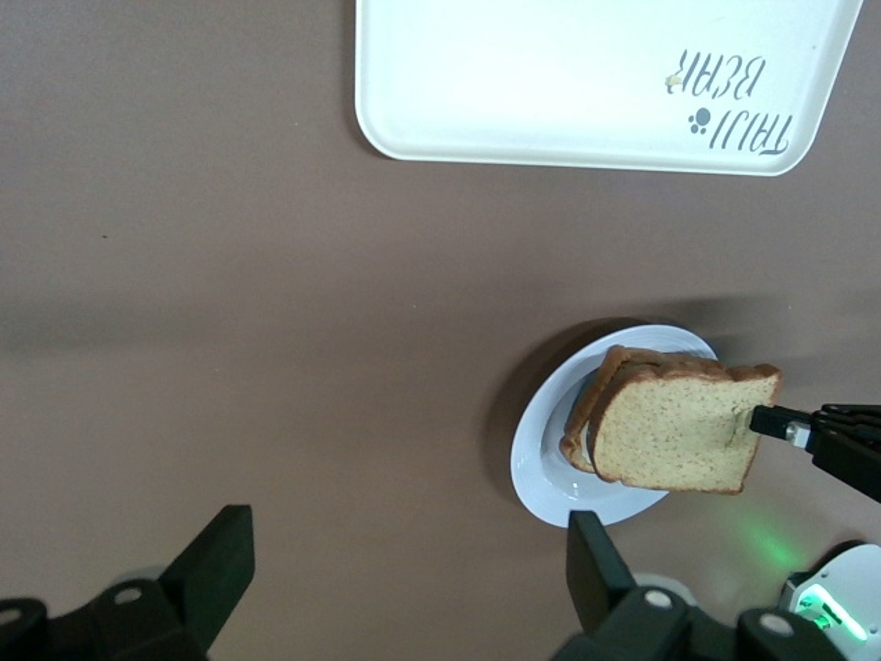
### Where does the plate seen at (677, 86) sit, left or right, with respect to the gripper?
Right for the plate seen at (677, 86).

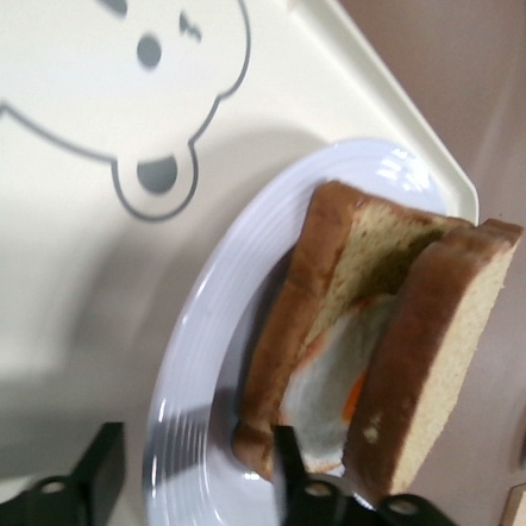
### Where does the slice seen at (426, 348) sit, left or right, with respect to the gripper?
Right for the slice seen at (426, 348).

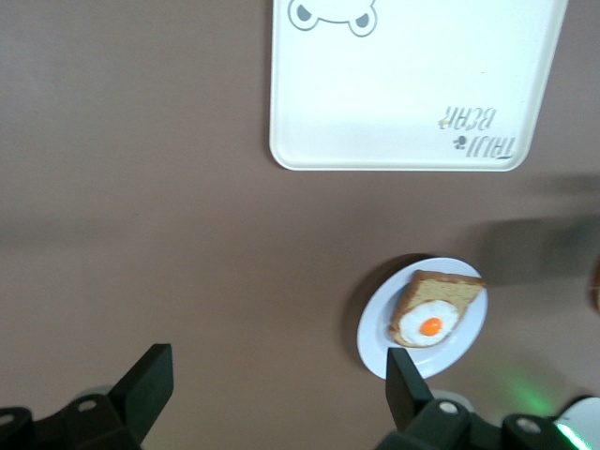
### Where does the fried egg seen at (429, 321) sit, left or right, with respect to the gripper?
Right for the fried egg seen at (429, 321).

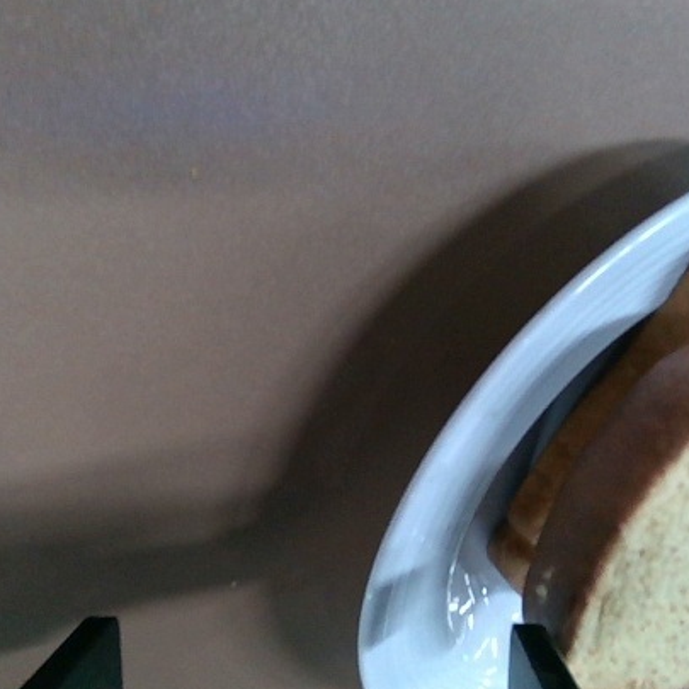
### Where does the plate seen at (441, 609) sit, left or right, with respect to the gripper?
Right for the plate seen at (441, 609).

